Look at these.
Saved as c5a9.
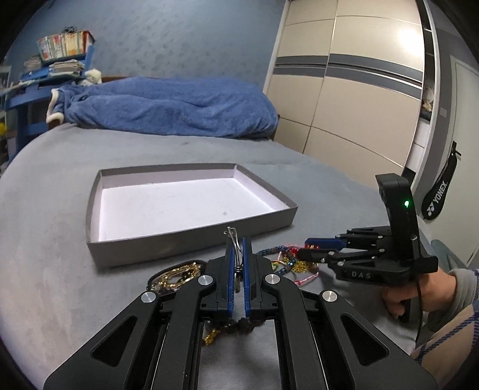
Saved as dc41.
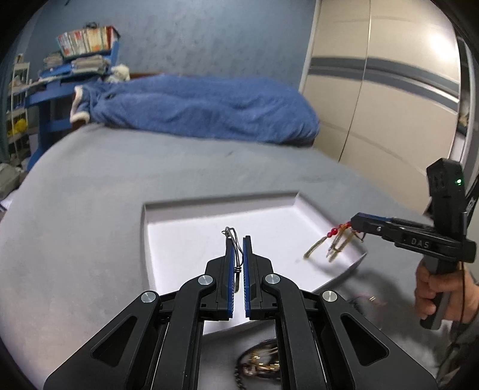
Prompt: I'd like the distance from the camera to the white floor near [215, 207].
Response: Estimated at 29.1 cm.

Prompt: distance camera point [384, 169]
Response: 106.2 cm, roughly.

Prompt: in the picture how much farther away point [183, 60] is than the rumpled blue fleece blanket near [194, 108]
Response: Close to 43.3 cm.

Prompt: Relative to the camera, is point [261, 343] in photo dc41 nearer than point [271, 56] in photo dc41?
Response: yes

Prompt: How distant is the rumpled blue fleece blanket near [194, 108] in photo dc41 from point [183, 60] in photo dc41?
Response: Roughly 93.0 cm in a straight line.

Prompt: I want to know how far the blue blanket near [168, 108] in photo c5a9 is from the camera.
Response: About 84.6 cm.

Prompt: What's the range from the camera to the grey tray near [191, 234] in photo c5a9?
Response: It's roughly 18.3 cm from the lens.

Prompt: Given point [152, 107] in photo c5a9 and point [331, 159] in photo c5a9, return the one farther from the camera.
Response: Point [331, 159] in photo c5a9 lies farther out.

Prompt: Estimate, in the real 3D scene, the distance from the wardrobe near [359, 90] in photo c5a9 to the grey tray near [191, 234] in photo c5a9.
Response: I get 155.9 cm.

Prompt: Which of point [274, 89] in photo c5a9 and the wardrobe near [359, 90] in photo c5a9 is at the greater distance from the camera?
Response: My answer is point [274, 89] in photo c5a9.

